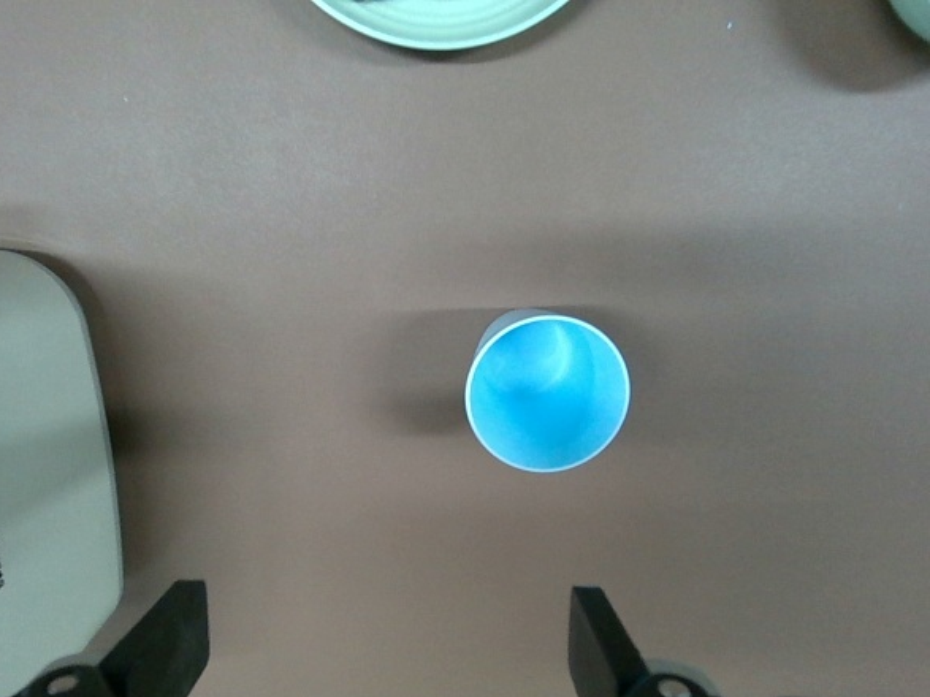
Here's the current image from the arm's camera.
Q: Which direction should the gripper move sideways to line up with the blue cup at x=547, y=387?
1) right 2) left
A: 1
Q: In this gripper-camera shot, is the plate at x=425, y=24 positioned more than 60 centimeters from the fingertips, measured point to point?
1) No 2) Yes
A: 1
Q: To land on the blue cup, should the plate at x=425, y=24 move up or down on screen?
1) down 2) up
A: 1
